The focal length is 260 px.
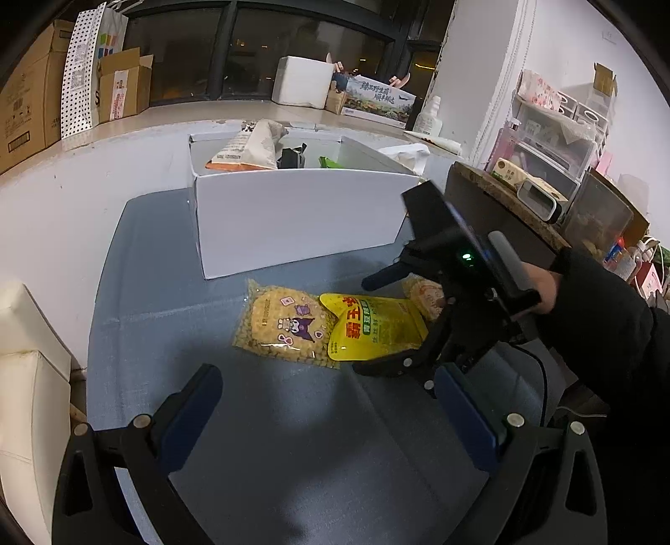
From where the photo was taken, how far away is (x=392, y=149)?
0.409 metres

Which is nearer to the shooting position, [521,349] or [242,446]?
[242,446]

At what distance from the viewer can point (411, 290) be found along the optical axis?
0.304 meters

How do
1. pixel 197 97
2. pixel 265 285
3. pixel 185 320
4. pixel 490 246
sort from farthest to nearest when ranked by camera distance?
pixel 197 97, pixel 265 285, pixel 185 320, pixel 490 246

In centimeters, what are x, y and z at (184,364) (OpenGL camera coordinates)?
(-12.4, -6.3, -18.9)

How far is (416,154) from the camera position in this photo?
16.60 inches

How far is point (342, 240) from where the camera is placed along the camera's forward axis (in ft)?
1.082

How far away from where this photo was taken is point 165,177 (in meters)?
0.370

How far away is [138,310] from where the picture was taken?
0.210 m

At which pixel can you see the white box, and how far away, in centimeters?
[301, 218], 27.1 centimeters

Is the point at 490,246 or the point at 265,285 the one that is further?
the point at 265,285

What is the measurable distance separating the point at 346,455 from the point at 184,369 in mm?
149

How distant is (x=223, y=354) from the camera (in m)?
0.207

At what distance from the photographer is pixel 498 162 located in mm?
647

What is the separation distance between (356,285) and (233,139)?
230 millimetres

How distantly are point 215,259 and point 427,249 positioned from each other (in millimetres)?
207

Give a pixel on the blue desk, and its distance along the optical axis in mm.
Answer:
(138, 302), 216 mm

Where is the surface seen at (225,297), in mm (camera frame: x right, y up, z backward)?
(-108, -7, -250)

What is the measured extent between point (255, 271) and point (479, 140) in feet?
2.664
